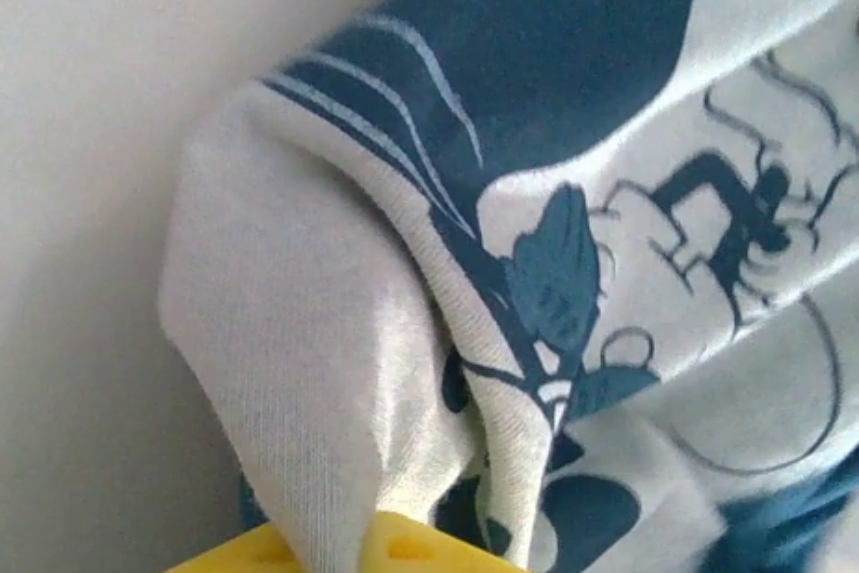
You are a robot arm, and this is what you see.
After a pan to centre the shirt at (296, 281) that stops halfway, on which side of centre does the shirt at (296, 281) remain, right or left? left
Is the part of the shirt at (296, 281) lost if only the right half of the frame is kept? yes
